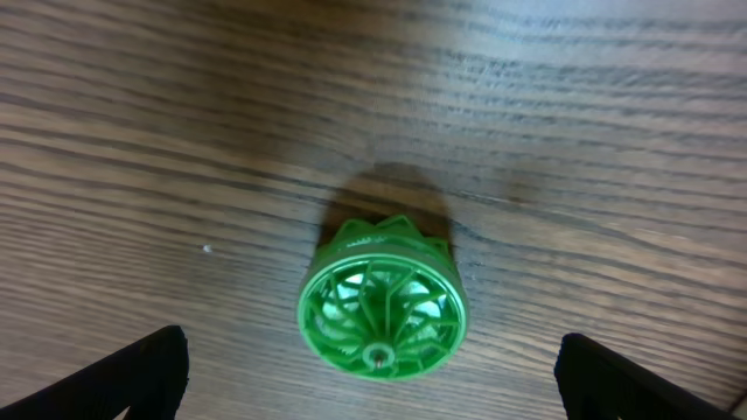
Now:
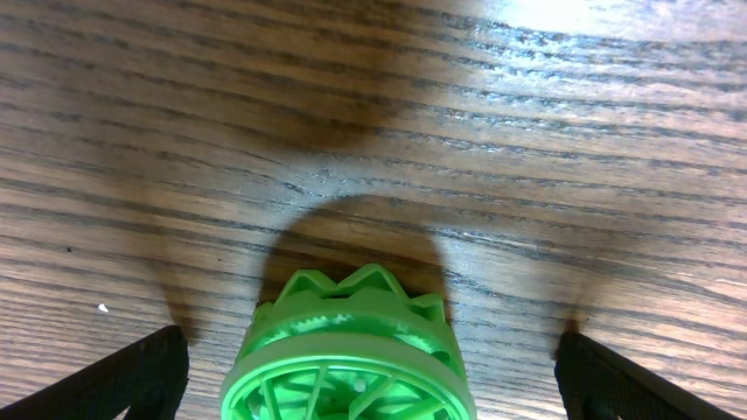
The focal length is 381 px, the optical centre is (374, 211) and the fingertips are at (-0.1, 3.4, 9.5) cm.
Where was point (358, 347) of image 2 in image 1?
[392, 249]
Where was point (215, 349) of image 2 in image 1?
[281, 285]
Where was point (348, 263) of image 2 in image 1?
[382, 213]
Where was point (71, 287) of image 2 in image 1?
[189, 232]
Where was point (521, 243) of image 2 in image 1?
[499, 199]
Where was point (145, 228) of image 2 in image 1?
[249, 186]
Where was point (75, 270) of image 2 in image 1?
[194, 218]
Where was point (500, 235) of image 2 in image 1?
[485, 193]
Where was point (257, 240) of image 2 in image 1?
[322, 196]
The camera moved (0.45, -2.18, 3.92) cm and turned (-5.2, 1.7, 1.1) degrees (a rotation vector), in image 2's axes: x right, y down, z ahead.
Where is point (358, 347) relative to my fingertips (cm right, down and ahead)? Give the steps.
Same point in image 1: (392, 249)
Lens distortion: small
Without the rotation = (392, 249) rotated by (5.2, -1.7, -1.1) degrees = (381, 214)
Disparity in y = 214 − 347 = -133 px
Pixels from centre = 214 − 211 = 3 px
Depth = (focal length × move down − pixels from centre × move ahead) ÷ disparity = (381 × (-2.18) − 3 × 3.92) ÷ (-133) = (-830.58 − 11.76) ÷ (-133) = -842.34 ÷ (-133) = 6.3 cm
Right of the camera = (x − centre x) × depth ÷ focal length = (358 − 374) × 6.3 ÷ 381 = -0.3 cm
Down from the camera = (y − centre y) × depth ÷ focal length = (347 − 211) × 6.3 ÷ 381 = 2.2 cm
From the fingertips = (right, down, depth) − fingertips = (-0.3, 2.2, 6.3) − (-0.1, 3.4, 9.5) = (-0.2, -1.2, -3.2) cm
Between the fingers? no
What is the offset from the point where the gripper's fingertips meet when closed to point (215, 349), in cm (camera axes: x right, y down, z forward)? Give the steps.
Same point in image 1: (281, 285)
Lens distortion: small
Without the rotation = (281, 285) rotated by (5.2, -1.7, -1.1) degrees = (271, 252)
Disparity in y = 252 − 349 = -97 px
Pixels from centre = 252 − 211 = 41 px
Depth = (focal length × move down − pixels from centre × move ahead) ÷ disparity = (381 × (-2.18) − 41 × 3.92) ÷ (-97) = (-830.58 − 160.72) ÷ (-97) = -991.3 ÷ (-97) = 10.2 cm
Right of the camera = (x − centre x) × depth ÷ focal length = (215 − 374) × 10.2 ÷ 381 = -4.3 cm
Down from the camera = (y − centre y) × depth ÷ focal length = (349 − 211) × 10.2 ÷ 381 = 3.7 cm
From the fingertips = (right, down, depth) − fingertips = (-4.3, 3.7, 10.2) − (-0.1, 3.4, 9.5) = (-4.2, 0.3, 0.7) cm
Between the fingers? maybe
